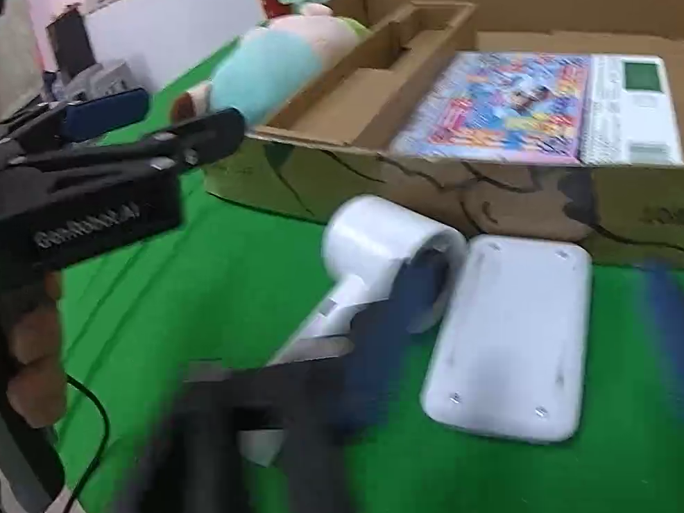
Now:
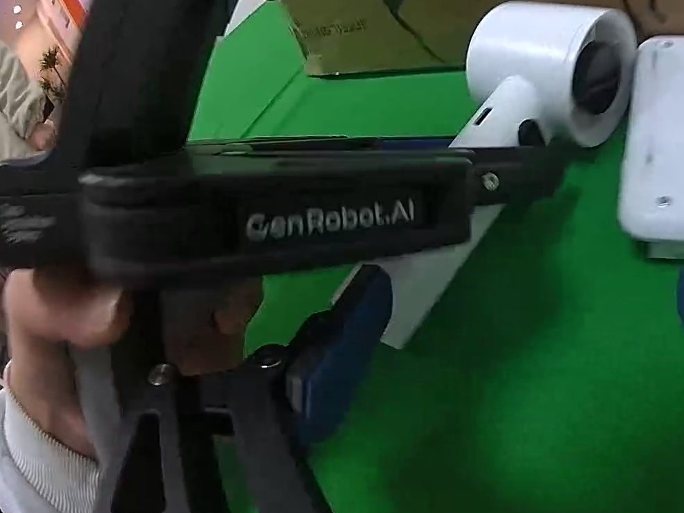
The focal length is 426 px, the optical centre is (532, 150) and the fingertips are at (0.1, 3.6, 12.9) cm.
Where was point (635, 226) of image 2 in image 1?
[430, 411]
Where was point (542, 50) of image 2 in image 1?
[380, 255]
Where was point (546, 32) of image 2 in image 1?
[385, 238]
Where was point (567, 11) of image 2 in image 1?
[405, 221]
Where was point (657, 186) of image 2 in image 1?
[453, 384]
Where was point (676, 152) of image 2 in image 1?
[474, 358]
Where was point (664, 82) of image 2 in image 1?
[482, 285]
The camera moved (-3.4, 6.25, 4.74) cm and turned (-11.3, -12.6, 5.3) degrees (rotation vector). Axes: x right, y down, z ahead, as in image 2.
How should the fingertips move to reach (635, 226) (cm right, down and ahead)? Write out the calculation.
Match in image 1: (430, 411)
Lens distortion: too large to triangulate
Estimated depth ≈ 15.2 cm
Right of the camera ≈ 3.8 cm
Down from the camera ≈ 2.8 cm
From the fingertips = (right, down, depth) − fingertips = (3.8, 2.8, 15.2) − (0.1, 3.6, 12.9) = (3.7, -0.8, 2.3) cm
Between the fingers? no
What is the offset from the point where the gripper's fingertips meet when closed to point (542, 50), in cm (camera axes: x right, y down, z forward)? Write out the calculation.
Match in image 1: (380, 255)
Lens distortion: too large to triangulate
Estimated depth ≈ 17.4 cm
Right of the camera = (x − centre x) × depth ÷ focal length = (542 − 532) × 17.4 ÷ 426 = 0.4 cm
Down from the camera = (y − centre y) × depth ÷ focal length = (50 − 150) × 17.4 ÷ 426 = -4.1 cm
From the fingertips = (right, down, depth) − fingertips = (0.4, -4.1, 17.4) − (0.1, 3.6, 12.9) = (0.3, -7.7, 4.5) cm
Between the fingers? no
